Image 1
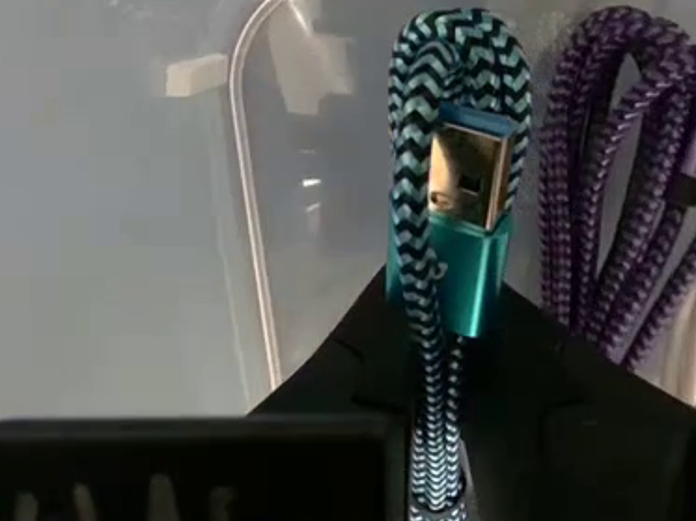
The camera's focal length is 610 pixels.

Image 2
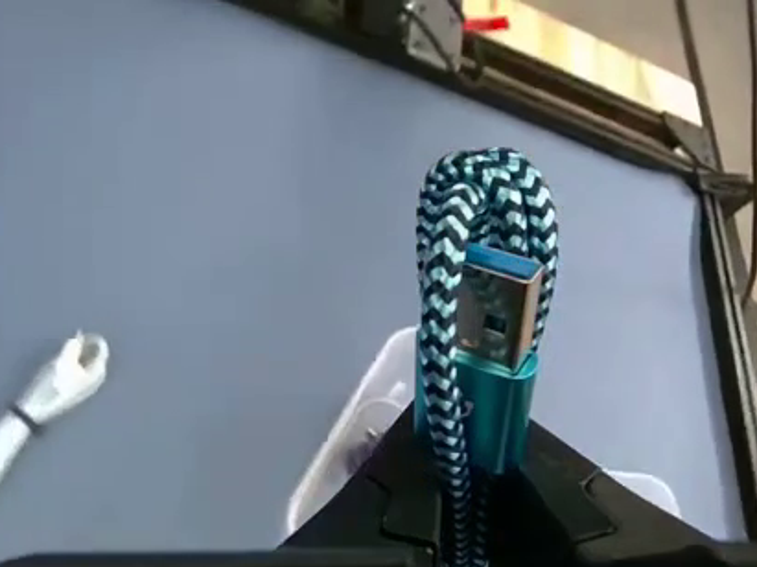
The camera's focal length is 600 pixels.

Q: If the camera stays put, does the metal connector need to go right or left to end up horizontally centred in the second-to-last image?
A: left
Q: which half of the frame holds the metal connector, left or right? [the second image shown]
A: right
